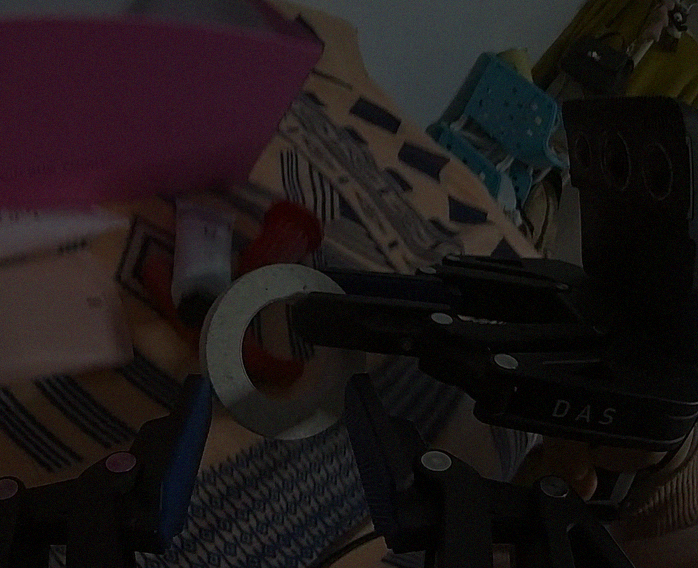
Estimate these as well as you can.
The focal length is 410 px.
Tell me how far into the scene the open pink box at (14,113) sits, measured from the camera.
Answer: 103mm
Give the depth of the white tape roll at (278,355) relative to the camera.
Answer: 188mm
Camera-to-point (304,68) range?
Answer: 190mm
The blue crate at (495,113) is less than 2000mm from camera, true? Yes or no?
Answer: yes
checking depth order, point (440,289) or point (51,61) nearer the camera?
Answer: point (51,61)
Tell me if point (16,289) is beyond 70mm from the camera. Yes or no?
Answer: yes
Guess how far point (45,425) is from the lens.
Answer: 109mm
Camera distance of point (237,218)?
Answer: 230mm
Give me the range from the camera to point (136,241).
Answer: 180mm
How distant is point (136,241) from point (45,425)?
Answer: 102mm
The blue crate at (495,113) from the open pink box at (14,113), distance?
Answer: 939mm
